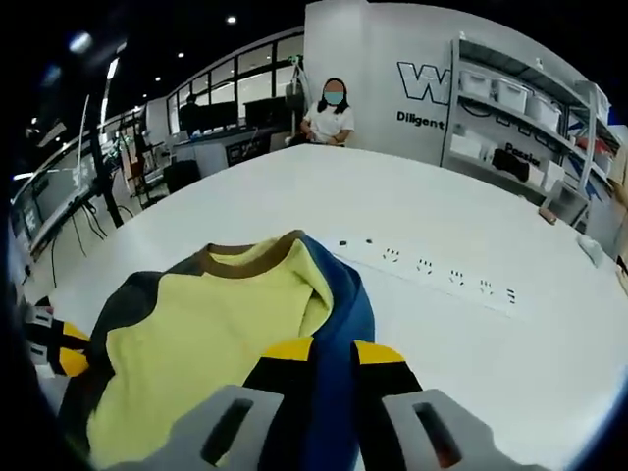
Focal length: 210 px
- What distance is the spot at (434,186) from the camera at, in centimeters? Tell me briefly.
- The camera is separated from the spot at (434,186) by 44.4 cm.
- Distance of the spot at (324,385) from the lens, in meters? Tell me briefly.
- The range from the camera to the spot at (324,385) is 0.108 m.
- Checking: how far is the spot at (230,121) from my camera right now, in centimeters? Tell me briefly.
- The spot at (230,121) is at a depth of 216.1 cm.
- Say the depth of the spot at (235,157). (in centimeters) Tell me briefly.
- The estimated depth of the spot at (235,157) from the camera is 173.8 cm.
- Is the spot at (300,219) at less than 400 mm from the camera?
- Yes
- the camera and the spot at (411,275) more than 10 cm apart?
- Yes
